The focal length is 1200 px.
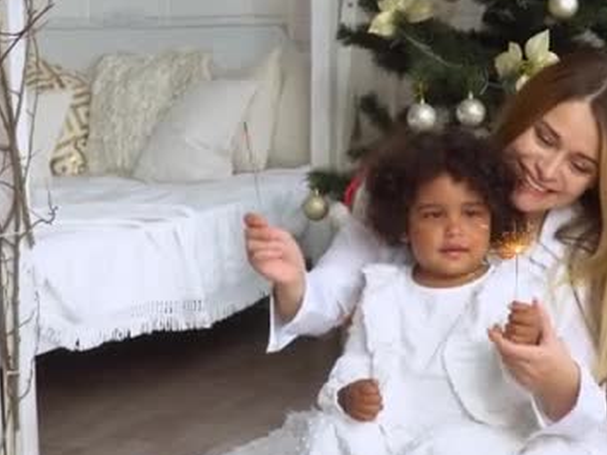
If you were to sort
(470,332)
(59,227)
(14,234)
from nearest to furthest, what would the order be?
(470,332), (14,234), (59,227)

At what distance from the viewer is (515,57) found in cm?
211

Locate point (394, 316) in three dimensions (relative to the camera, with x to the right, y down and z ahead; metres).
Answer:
(0.11, 0.10, 1.40)

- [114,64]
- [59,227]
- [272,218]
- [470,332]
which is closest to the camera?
[470,332]

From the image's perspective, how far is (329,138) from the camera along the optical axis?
281 cm

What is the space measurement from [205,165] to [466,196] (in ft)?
4.93

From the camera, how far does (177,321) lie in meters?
2.30

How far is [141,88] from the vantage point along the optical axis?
119 inches

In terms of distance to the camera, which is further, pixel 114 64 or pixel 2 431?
pixel 114 64

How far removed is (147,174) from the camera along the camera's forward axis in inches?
112

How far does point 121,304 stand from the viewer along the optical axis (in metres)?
2.17

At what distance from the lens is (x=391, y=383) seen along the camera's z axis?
1.36 metres

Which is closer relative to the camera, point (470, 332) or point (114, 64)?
point (470, 332)

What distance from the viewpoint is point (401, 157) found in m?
1.39

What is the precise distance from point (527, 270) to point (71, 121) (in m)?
1.88

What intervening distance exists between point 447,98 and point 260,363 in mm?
756

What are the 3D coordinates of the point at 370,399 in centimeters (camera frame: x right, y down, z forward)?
(7, 19, 131)

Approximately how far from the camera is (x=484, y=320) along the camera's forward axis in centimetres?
136

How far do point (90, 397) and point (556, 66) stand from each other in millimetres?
1291

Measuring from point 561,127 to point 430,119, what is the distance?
750 millimetres

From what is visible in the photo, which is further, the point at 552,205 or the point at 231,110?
the point at 231,110

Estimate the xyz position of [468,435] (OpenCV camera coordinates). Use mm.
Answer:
(179, 225, 1294)

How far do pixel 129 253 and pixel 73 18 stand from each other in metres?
1.41
